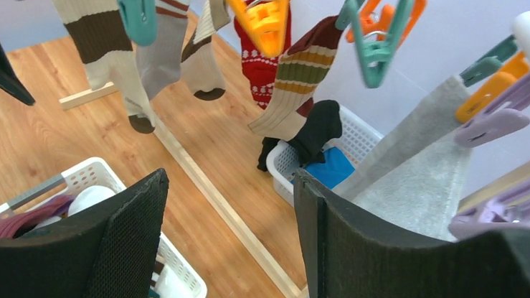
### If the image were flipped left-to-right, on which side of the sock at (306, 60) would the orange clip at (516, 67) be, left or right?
left

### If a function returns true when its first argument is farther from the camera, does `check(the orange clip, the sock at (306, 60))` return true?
no

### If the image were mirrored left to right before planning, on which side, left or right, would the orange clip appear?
left

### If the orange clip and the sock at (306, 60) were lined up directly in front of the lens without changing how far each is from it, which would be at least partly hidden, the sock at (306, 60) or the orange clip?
the sock

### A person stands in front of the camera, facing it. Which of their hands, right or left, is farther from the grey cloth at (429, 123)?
right

